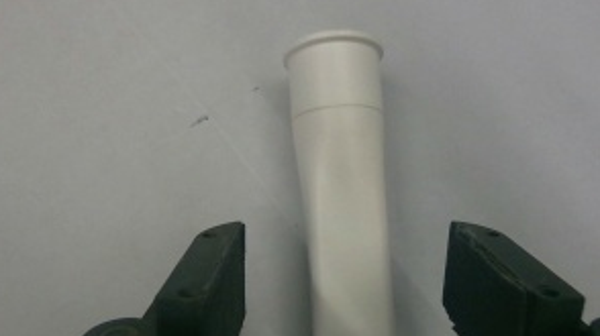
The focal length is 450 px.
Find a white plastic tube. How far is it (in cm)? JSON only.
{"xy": [341, 208], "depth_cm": 11.3}
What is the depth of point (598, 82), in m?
0.13
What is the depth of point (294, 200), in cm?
13.0
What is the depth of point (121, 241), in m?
0.13
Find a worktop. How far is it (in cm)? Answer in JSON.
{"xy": [27, 117], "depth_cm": 13.0}
